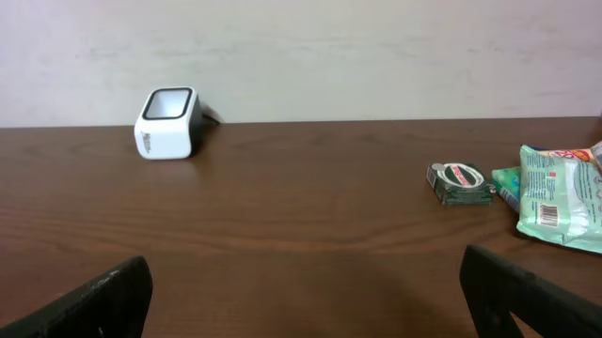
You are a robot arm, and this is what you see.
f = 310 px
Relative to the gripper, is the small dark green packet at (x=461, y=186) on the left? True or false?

False

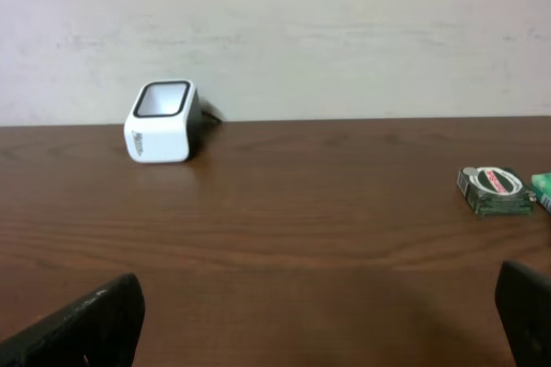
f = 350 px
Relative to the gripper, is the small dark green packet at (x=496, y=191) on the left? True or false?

False

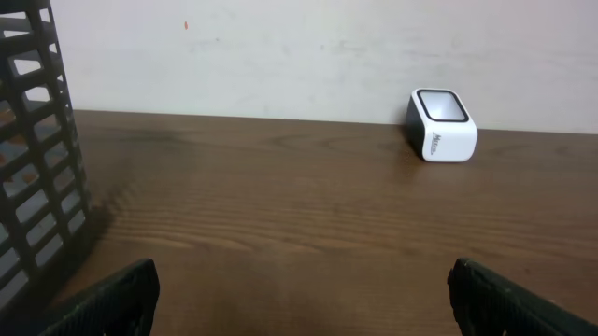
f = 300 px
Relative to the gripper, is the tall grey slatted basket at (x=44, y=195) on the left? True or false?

True

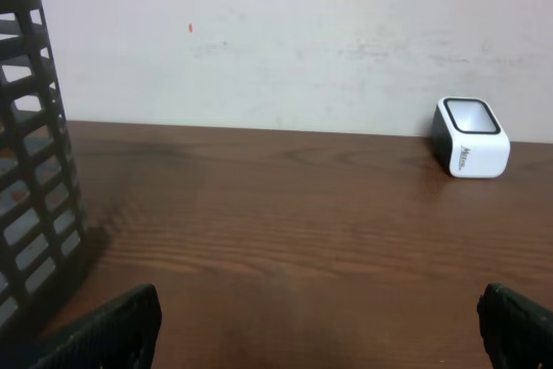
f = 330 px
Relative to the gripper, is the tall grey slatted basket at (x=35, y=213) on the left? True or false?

True

